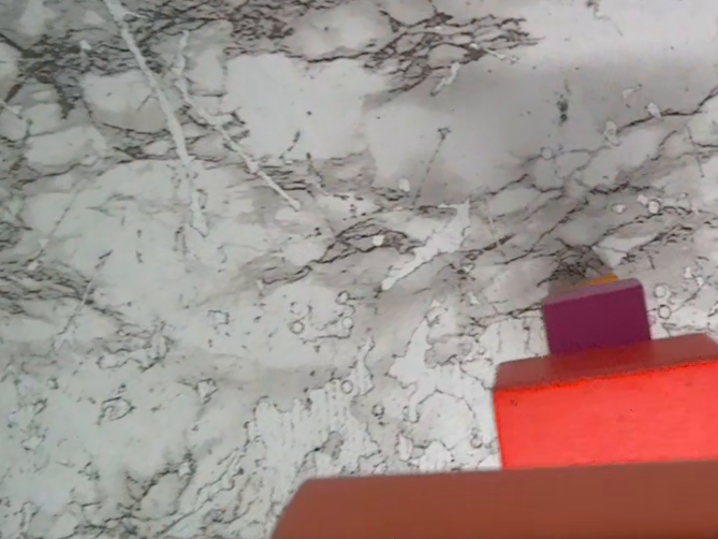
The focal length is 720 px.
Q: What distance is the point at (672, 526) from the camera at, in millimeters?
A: 75 mm
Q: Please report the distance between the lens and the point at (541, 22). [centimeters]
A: 27.5 cm
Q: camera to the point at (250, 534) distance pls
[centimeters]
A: 32.8 cm
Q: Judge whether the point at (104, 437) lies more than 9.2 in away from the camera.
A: Yes
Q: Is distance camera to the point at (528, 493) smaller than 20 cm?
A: Yes
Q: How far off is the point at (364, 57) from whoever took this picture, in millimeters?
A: 295 mm
